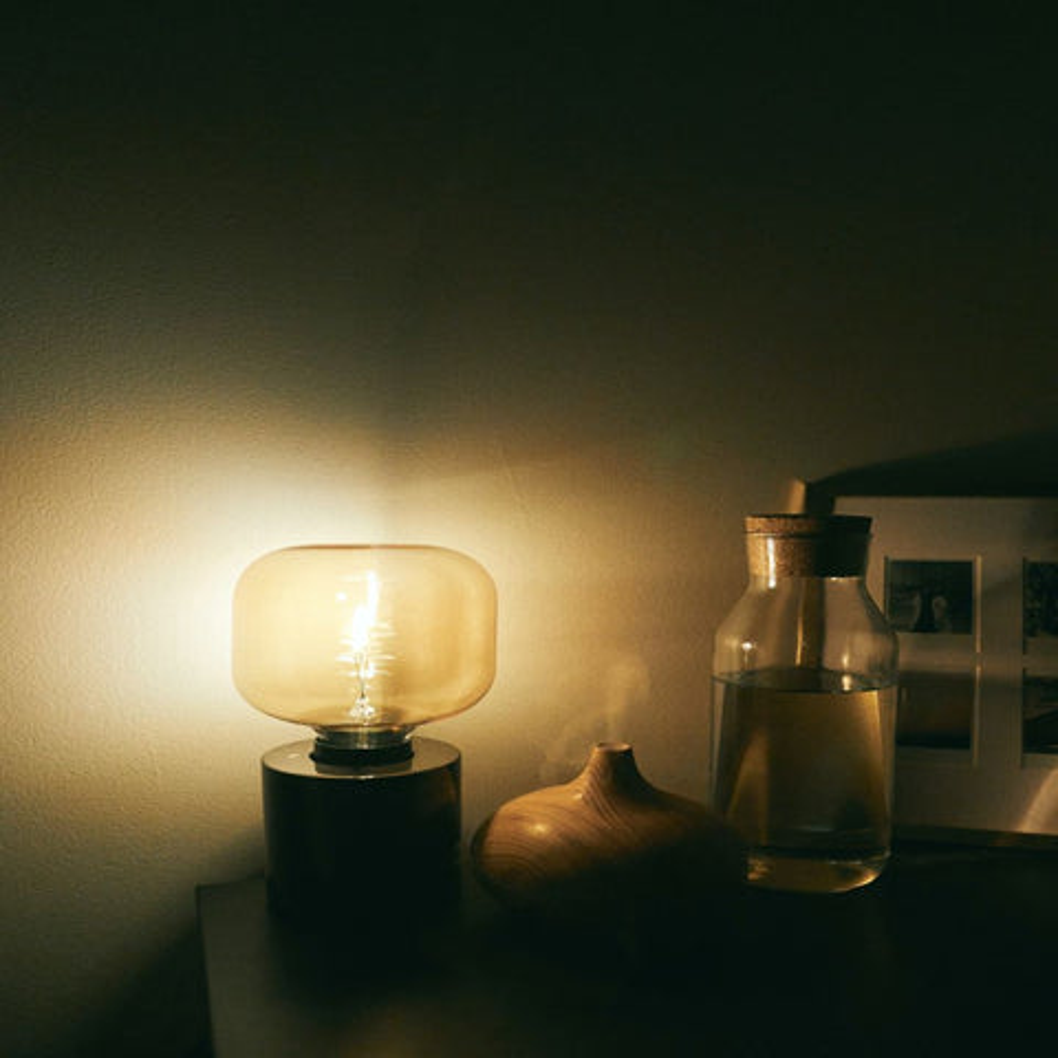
**how about the table lamp, is it farther than 600 mm from the camera
Answer yes or no.**
yes

**Work out how far the glass bottle at column 805, row 708 is from the camera's viewpoint. Measure in millimetres. Just the number.**
1136

**Please tell me the depth of the cork stopper as seen from the camera. Measure in millimetres. Just the number.**
1134

**The lamp base: more than 400 mm from the lens or not? Answer yes or no.**
yes

**How much more distant from the viewpoint is the surface at column 505, row 505 than the surface at column 587, row 847, in millimetres? Just the number.**
210

